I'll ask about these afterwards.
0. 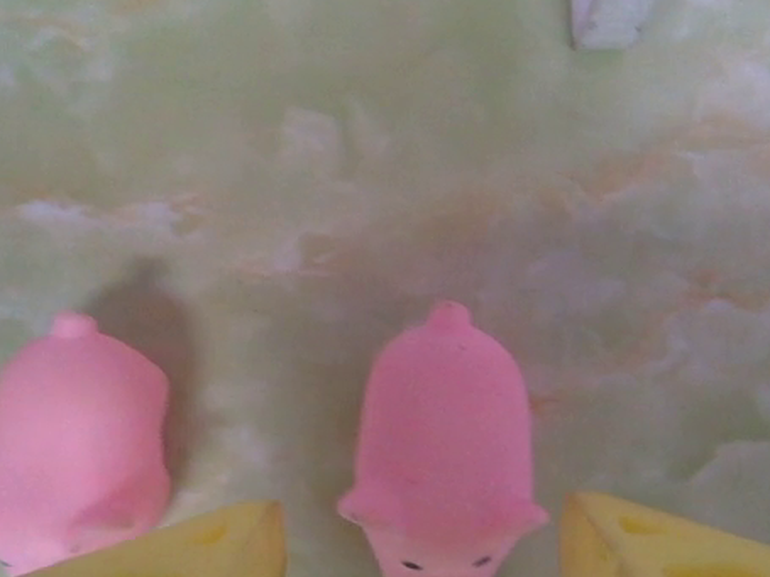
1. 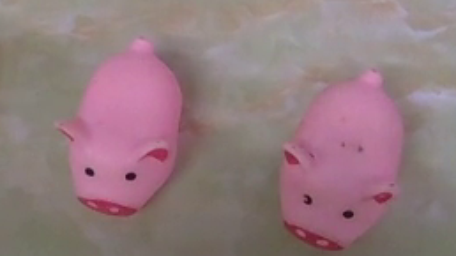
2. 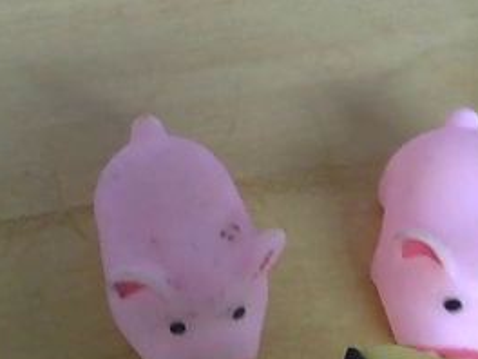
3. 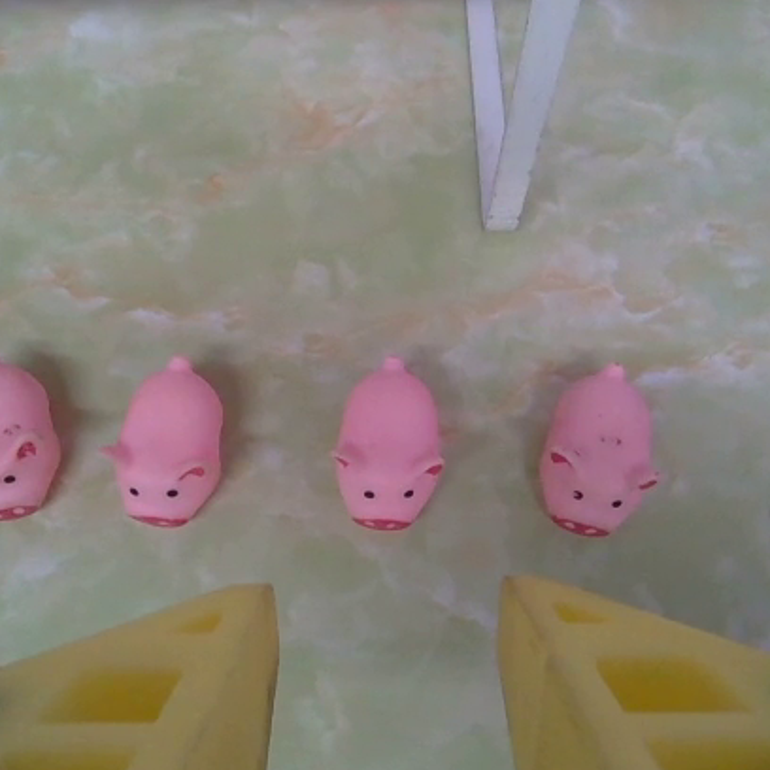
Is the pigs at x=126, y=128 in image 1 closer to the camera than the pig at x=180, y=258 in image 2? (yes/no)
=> No.
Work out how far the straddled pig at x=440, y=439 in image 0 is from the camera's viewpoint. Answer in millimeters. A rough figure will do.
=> 106mm.
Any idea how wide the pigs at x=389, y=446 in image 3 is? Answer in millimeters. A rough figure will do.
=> 31mm.
